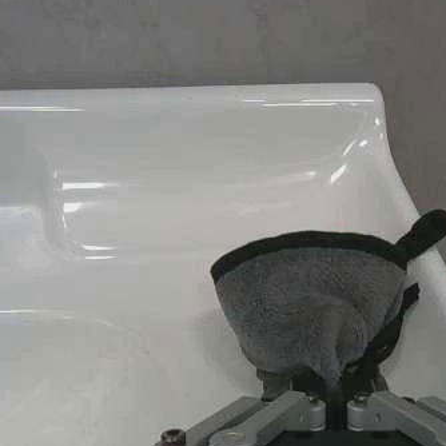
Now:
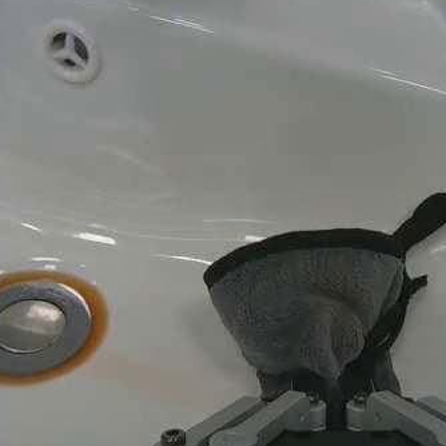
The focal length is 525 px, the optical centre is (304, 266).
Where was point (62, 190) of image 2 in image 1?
out of view
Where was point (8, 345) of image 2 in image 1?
out of view
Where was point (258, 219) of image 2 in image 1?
out of view
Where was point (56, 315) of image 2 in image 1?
out of view
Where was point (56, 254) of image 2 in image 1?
out of view
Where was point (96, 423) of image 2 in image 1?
out of view
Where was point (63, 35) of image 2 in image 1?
out of view
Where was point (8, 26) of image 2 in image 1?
out of view
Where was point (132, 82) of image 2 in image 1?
out of view
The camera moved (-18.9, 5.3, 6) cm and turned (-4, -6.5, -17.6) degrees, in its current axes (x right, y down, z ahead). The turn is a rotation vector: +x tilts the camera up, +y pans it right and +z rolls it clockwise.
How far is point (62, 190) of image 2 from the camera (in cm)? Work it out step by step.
Same point in image 1: out of view, so can't triangulate
Depth ≈ 28.2 cm
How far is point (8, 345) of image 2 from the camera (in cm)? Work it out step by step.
Same point in image 1: out of view, so can't triangulate
Depth ≈ 25.1 cm
